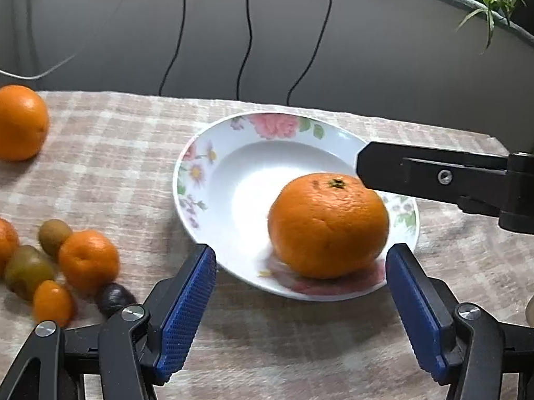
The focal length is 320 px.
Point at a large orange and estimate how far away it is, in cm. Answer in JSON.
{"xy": [326, 222], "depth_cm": 16.1}
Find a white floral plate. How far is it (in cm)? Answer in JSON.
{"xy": [230, 173], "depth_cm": 24.3}
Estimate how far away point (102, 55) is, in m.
0.41
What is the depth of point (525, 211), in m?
0.07
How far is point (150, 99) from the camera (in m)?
0.32
